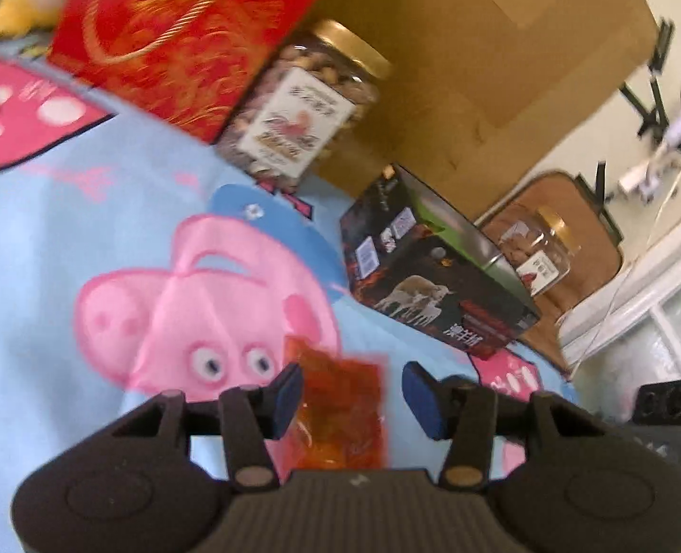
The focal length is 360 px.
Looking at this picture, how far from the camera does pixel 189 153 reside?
0.846 feet

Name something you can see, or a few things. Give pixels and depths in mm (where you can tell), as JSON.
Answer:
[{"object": "red gift box", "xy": [178, 32], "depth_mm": 210}, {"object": "orange-red snack packet", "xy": [338, 414]}, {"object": "wooden headboard", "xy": [593, 257], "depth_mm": 557}, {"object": "yellow plush toy", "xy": [15, 4]}, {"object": "cartoon-pig bedspread", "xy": [88, 256], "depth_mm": 148}, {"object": "open black snack box", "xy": [438, 274], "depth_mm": 268}]

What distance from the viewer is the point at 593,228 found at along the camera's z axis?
51.1cm

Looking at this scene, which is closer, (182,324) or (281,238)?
(182,324)

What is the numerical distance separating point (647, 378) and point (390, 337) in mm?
629

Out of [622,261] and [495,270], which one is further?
[622,261]

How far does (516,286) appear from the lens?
14.67 inches

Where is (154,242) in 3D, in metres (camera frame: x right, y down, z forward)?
(-0.107, -0.020, 0.184)

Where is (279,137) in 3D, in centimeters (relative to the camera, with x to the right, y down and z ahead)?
(-5.2, -11.7, 27.9)

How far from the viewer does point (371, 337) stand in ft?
0.859

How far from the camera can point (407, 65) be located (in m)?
0.362

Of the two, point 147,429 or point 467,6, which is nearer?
point 147,429

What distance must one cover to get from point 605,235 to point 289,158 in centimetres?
57.9

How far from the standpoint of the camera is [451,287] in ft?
0.916

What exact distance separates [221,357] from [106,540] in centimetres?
13.8

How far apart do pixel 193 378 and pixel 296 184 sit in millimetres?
216

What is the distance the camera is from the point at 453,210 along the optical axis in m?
0.376

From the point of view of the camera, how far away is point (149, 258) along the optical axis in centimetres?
17.5
